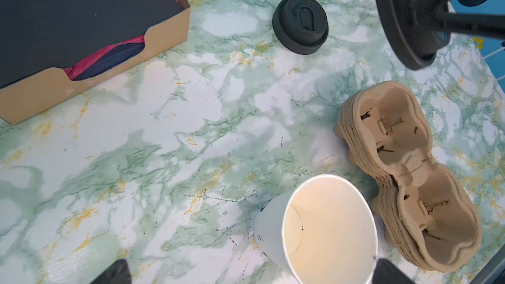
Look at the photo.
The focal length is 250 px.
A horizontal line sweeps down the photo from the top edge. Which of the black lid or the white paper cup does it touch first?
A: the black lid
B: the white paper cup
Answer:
A
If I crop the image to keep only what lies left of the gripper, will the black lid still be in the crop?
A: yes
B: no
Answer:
B
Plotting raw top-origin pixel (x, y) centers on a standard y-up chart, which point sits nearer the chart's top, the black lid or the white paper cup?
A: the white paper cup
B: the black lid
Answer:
A
